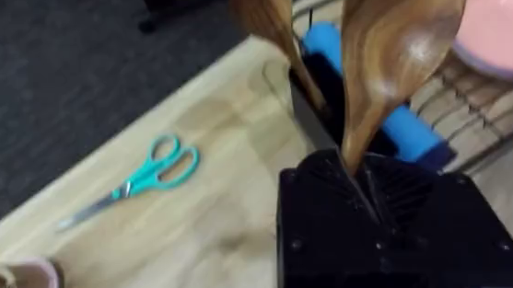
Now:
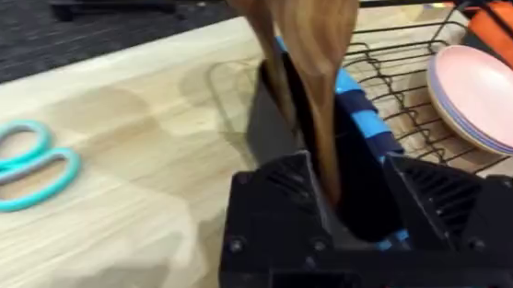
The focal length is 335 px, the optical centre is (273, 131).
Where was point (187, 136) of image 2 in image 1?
[258, 121]
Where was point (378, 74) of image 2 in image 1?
hidden
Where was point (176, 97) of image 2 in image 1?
[246, 94]
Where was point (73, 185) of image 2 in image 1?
[199, 166]
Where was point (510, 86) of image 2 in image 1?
out of view
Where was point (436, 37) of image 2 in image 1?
out of view
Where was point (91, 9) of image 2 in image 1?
[166, 16]
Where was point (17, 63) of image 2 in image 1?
[127, 78]
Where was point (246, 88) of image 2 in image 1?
hidden
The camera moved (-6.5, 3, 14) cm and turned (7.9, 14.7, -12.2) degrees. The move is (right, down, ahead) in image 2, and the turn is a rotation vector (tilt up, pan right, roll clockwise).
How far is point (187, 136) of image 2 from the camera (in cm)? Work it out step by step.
In image 1: (258, 121)
Lens distortion: small
With the camera's turn undone = (258, 121) rotated by (-7.9, -14.7, 12.2) degrees = (167, 155)
Shift in x = 167 - 187 = -20 px
Pixels from centre = 167 - 273 = -106 px
Depth = (focal length * move right - pixels from centre * move ahead) / shift = (335 * (-6.5) - (-106) * 14) / (-20) = (-2177.5 - (-1484)) / (-20) = -693.5 / (-20) = 34.7 cm
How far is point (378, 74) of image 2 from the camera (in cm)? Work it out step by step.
In image 1: hidden, so can't triangulate
Estimated depth ≈ 48.4 cm
